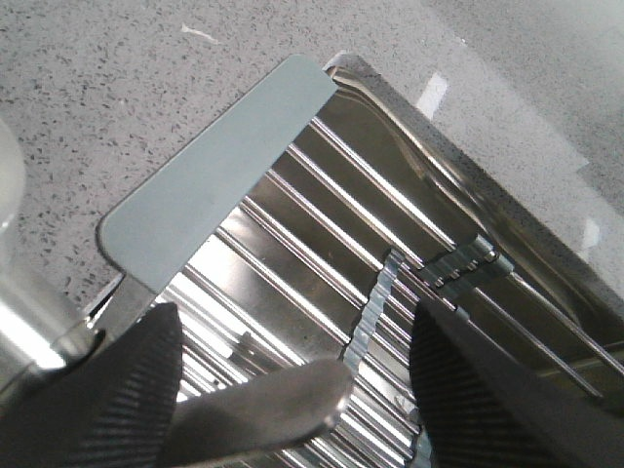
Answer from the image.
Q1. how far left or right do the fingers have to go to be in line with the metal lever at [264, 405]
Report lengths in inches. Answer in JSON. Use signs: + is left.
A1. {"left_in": 0.3}

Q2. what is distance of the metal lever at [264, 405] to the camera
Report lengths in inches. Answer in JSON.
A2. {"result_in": 3.8}

